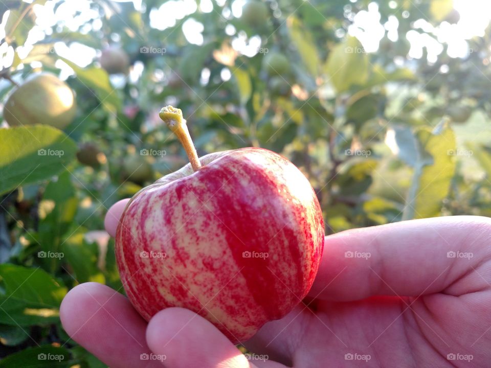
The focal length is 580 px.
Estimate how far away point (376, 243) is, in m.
0.187
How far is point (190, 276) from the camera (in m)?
0.151
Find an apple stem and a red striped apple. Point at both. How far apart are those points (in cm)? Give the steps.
Apple stem: pixel (180, 133), depth ≈ 16.6 cm
Red striped apple: pixel (222, 237), depth ≈ 15.1 cm
Difference across the image ≈ 3.1 cm
Depth difference = 16.6 - 15.1 = 1.5 cm
Total distance = sqrt(difference across the image^2 + depth difference^2) = sqrt(3.1^2 + 1.5^2) = 3.4 cm
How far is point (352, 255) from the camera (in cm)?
18.6
